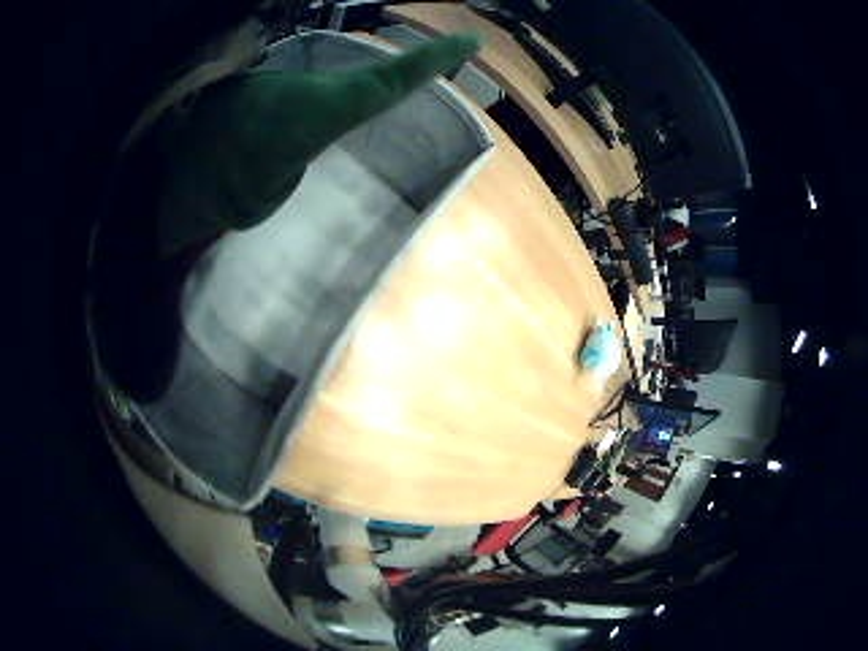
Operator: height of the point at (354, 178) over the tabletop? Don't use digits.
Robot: two centimetres
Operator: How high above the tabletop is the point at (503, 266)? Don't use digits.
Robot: zero centimetres
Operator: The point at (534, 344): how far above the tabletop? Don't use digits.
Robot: zero centimetres
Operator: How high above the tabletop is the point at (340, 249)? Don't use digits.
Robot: two centimetres
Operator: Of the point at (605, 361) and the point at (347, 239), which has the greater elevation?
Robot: the point at (605, 361)
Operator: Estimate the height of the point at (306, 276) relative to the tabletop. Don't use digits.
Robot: two centimetres
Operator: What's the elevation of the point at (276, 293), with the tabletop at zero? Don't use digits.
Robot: two centimetres
